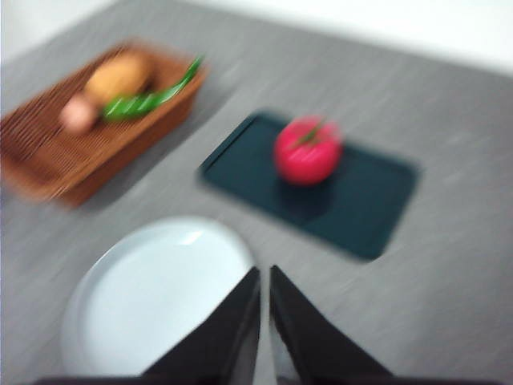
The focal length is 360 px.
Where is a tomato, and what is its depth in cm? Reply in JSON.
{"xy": [309, 144], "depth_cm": 43.0}
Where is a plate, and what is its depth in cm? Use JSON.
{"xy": [152, 289], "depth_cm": 39.5}
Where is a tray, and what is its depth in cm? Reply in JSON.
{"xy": [49, 164], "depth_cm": 52.4}
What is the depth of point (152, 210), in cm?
46.9
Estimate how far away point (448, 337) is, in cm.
34.5
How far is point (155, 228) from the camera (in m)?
0.434
